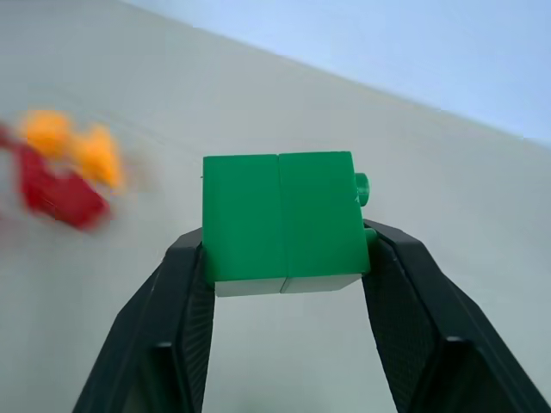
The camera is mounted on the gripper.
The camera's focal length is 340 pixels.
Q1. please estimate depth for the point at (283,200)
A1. Roughly 88 mm

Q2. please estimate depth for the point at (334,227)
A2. Roughly 86 mm

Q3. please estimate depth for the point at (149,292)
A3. Roughly 67 mm

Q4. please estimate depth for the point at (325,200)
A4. Roughly 89 mm

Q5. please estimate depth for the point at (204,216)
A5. Roughly 87 mm

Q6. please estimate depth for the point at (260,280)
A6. Roughly 81 mm

